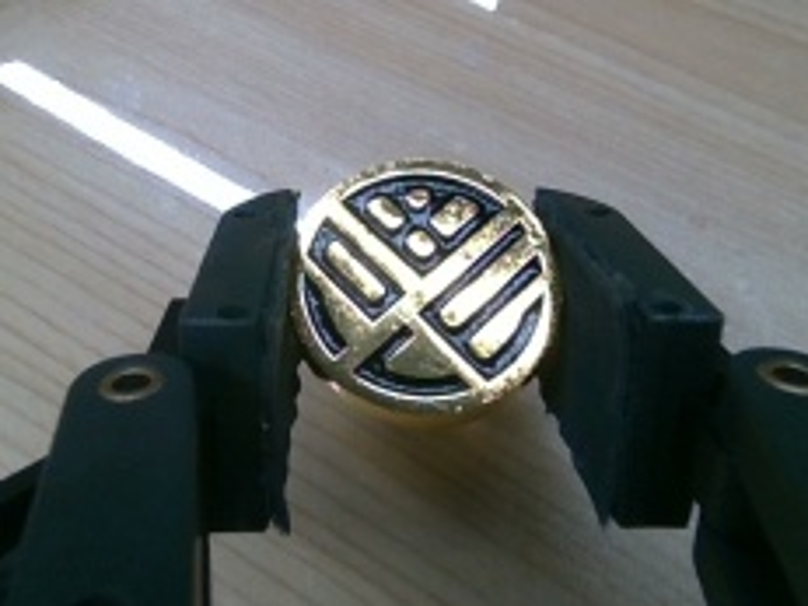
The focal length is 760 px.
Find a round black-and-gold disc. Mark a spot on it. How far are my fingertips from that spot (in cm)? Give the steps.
Where the fingertips would meet: at (408, 240), depth ~ 11.2 cm
Round black-and-gold disc: at (424, 303), depth ~ 8.5 cm
Ahead = object depth - fingertip depth = 8.5 - 11.2 = -2.7 cm
Right of the fingertips ~ 0.0 cm
Down from the fingertips ~ 0.5 cm
Total distance = sqrt(ahead**2 + right**2 + down**2) = sqrt((-2.7)**2 + 0.0**2 + 0.5**2) = 2.7 cm
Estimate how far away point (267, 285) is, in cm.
7.8
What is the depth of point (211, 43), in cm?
15.7
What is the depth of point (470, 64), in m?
0.15
